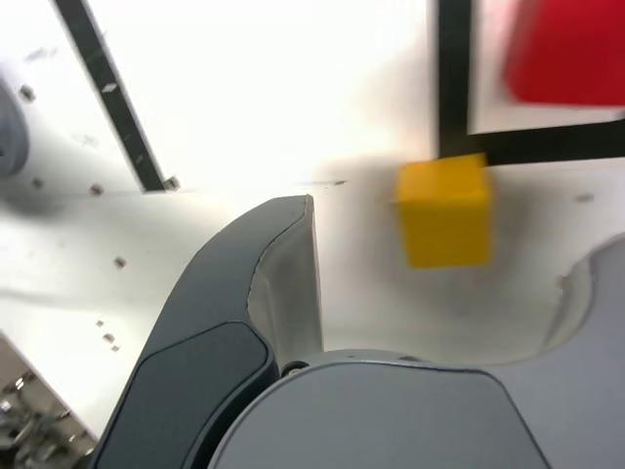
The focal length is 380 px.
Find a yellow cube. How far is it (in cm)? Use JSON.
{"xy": [443, 194], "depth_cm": 16.9}
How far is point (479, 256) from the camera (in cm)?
18.0
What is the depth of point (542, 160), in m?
0.187
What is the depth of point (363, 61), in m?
0.180
